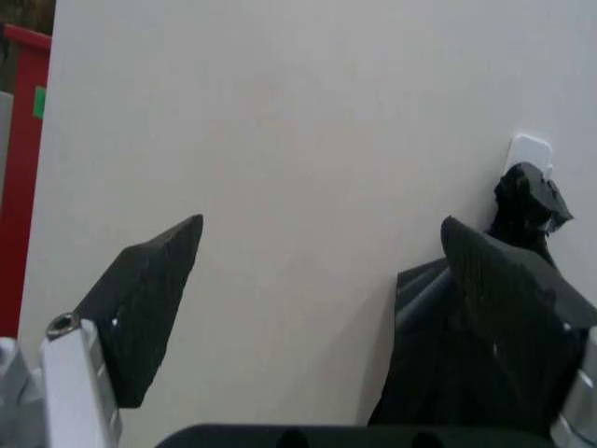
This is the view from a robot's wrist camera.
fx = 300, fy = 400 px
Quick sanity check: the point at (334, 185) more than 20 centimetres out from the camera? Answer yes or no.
yes

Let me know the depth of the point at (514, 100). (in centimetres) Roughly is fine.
37 centimetres

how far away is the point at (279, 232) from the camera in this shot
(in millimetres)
389 millimetres

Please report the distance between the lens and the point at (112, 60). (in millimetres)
365 millimetres

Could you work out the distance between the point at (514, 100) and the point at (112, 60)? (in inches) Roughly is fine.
20 inches

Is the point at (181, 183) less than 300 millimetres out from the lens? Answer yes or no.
no

